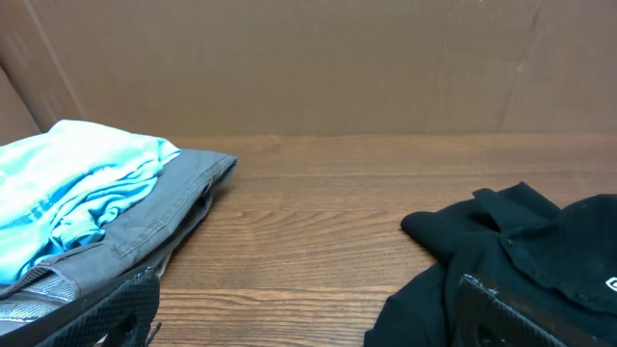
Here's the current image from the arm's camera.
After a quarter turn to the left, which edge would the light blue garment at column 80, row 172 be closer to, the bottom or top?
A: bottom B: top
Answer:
A
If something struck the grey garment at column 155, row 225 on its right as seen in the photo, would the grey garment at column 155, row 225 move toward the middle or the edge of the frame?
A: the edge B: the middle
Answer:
A
